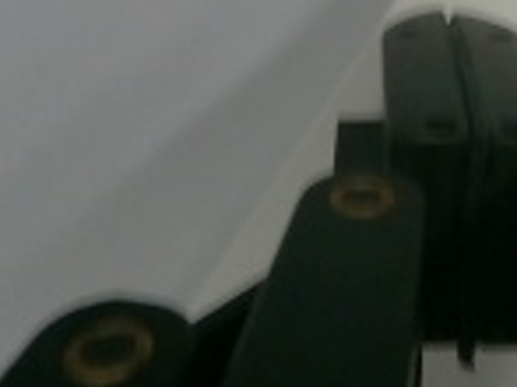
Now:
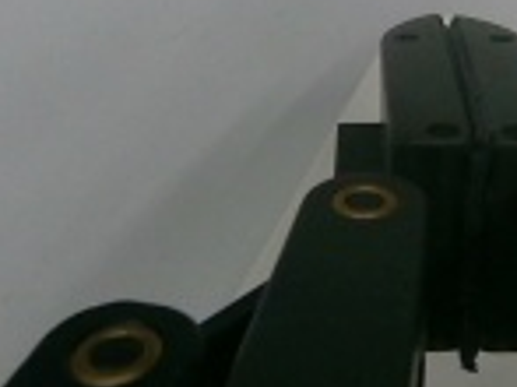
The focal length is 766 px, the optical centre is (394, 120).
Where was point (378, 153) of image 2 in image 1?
on the gripper
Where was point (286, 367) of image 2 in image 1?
on the gripper
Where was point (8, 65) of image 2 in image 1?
out of view
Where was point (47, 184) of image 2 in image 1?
out of view
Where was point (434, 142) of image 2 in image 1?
on the gripper
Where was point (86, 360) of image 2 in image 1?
on the gripper
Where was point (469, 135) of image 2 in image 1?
on the gripper
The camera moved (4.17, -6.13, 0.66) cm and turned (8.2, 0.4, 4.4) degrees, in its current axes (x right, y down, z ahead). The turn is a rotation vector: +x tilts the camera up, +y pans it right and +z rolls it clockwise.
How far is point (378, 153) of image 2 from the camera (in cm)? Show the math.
Same point in image 1: it moves with the camera, so can't triangulate
Estimated depth ≈ 9.2 cm
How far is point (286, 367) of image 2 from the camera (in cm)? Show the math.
Same point in image 1: it moves with the camera, so can't triangulate
Estimated depth ≈ 5.7 cm
